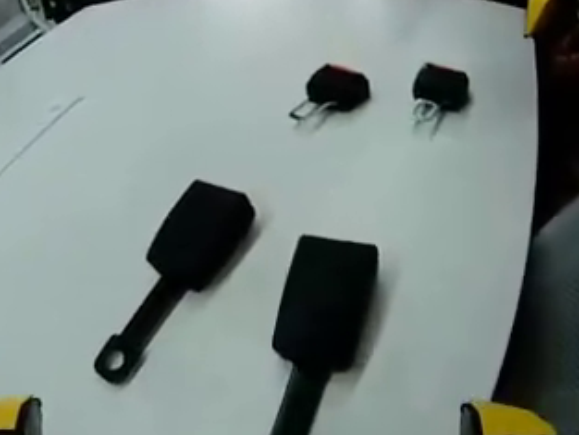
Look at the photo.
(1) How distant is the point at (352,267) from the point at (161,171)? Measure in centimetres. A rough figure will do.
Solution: 21 centimetres
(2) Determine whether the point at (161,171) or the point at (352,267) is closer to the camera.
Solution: The point at (352,267)
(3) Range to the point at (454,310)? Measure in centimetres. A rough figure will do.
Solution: 22 centimetres
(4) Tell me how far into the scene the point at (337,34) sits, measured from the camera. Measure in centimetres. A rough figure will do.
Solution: 47 centimetres
